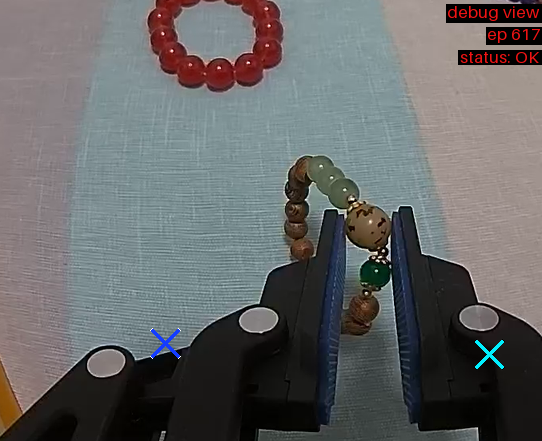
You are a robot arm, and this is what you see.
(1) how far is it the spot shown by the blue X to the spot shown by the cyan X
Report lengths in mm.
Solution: 127
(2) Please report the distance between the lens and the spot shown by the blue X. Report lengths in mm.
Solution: 173
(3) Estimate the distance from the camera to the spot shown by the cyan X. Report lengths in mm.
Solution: 70
